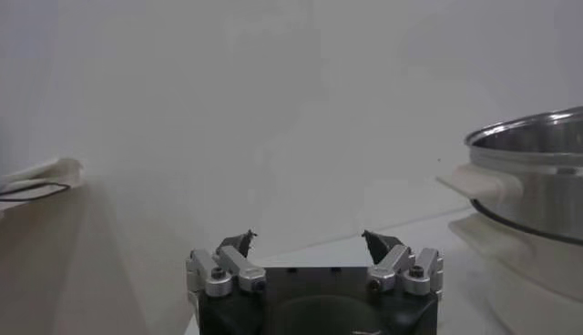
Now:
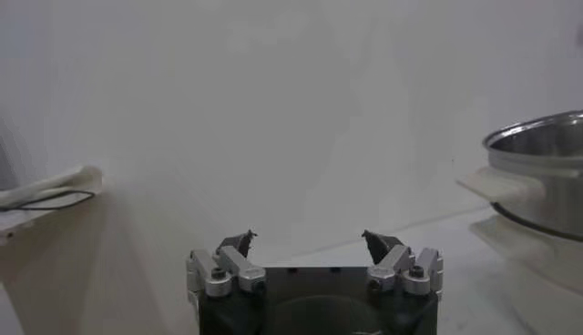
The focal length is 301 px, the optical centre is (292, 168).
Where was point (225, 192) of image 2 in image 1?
[208, 187]
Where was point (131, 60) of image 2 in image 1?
[112, 49]
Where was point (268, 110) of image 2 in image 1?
[253, 105]
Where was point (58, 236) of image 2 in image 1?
[32, 229]
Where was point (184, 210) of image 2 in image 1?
[165, 205]
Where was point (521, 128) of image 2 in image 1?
[503, 128]
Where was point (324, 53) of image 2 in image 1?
[311, 48]
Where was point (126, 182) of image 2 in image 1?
[105, 175]
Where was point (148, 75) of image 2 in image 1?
[129, 64]
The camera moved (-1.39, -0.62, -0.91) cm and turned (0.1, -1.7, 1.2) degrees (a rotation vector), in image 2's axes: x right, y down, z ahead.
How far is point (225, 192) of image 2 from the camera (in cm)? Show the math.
Match in image 1: (208, 187)
Lens distortion: small
Corrected for the turn = (208, 187) rotated by (-0.1, 1.7, -1.2) degrees = (218, 189)
Disparity in x = 218 - 225 = -7 px, too small to triangulate
Depth by eye: about 66.5 cm
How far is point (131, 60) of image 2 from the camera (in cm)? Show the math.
Match in image 1: (112, 49)
Lens distortion: small
Corrected for the turn = (112, 49) rotated by (-0.1, 1.7, -1.2) degrees = (122, 55)
Disparity in x = 122 - 131 = -9 px, too small to triangulate
Depth by eye: about 59.3 cm
